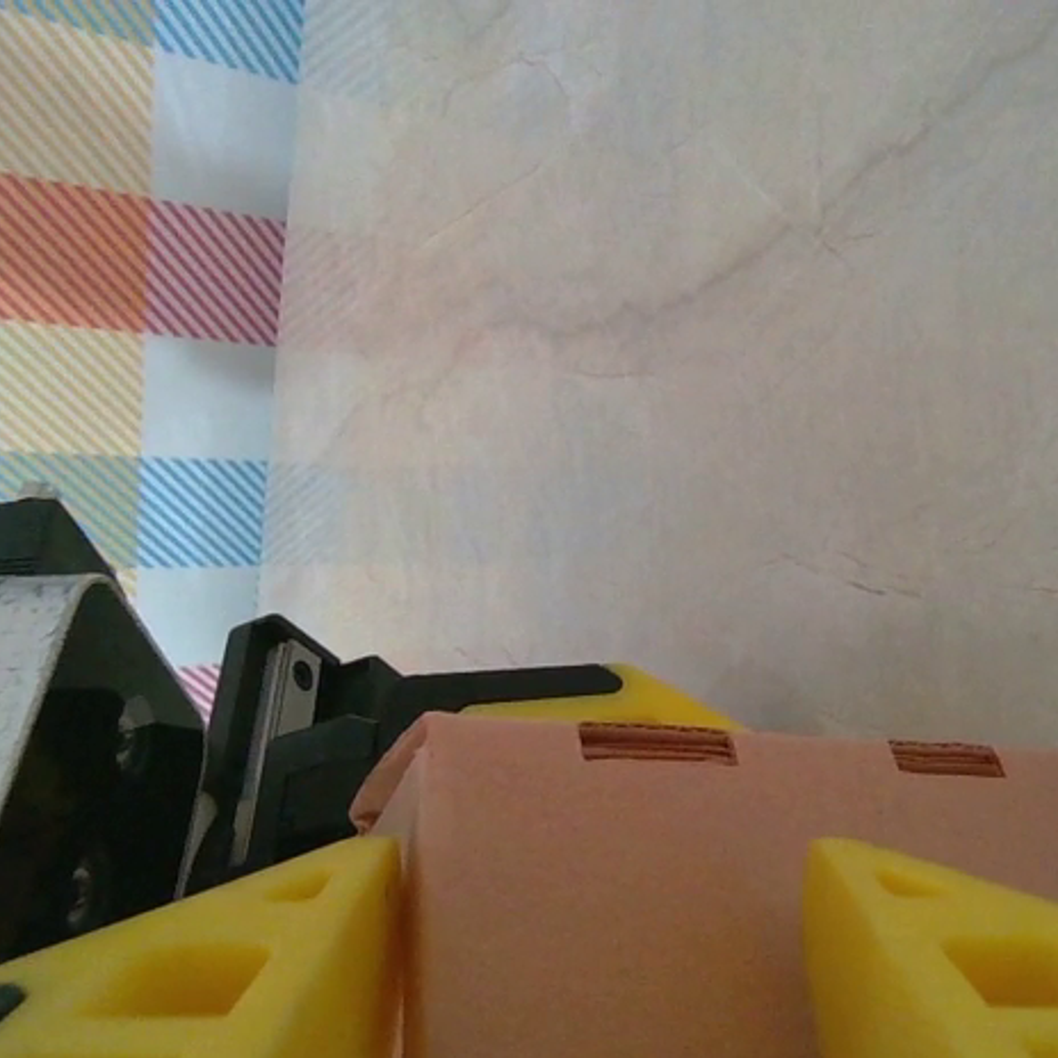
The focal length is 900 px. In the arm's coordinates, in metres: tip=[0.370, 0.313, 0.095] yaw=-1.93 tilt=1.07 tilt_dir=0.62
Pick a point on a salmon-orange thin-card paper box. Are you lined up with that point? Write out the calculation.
Salmon-orange thin-card paper box: at (605, 872)
Going straight down, the gripper lands at: (605, 888)
Offset right in the picture ~ -0.002 m
Offset up in the picture ~ 0.002 m
Picture right, in the arm's axes = (cos(yaw), sin(yaw)) = (cos(-1.93), sin(-1.93)) = (-0.352, -0.936)
Picture up, in the arm's axes = (-sin(yaw), cos(yaw)) = (0.936, -0.352)
Move = offset right * picture right + offset up * picture up = -0.002 * (-0.352, -0.936) + 0.002 * (0.936, -0.352) = (0.003, 0.001) m
Target = tip + move = (0.370, 0.313) + (0.003, 0.001) = (0.373, 0.314) m
Length of the move = sqrt(0.003**2 + 0.001**2) = 0.003 m
Lined up (within 0.02 m)? 0.003 < 0.02, so yes
